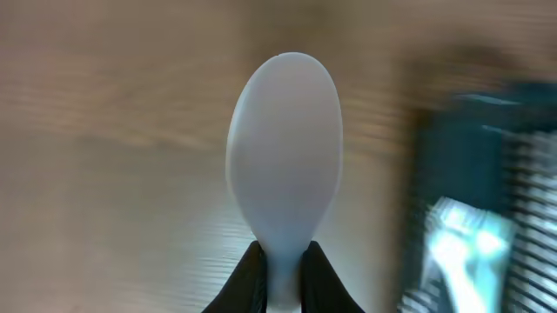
Query: What's the distance to pixel (376, 69) from the camera position (millimetres)? Leave out the unit.
Result: 286
Query: In this picture, how far from the camera is pixel (396, 172) (millimetres)? Leave out the unit.
Result: 290
Query: From the camera, how far is pixel (152, 267) (millimetres)? Leave out the unit.
Result: 289
Query: What's the straight distance from pixel (152, 267) over to pixel (411, 289) (millimetres)? Leave out the unit.
Result: 266
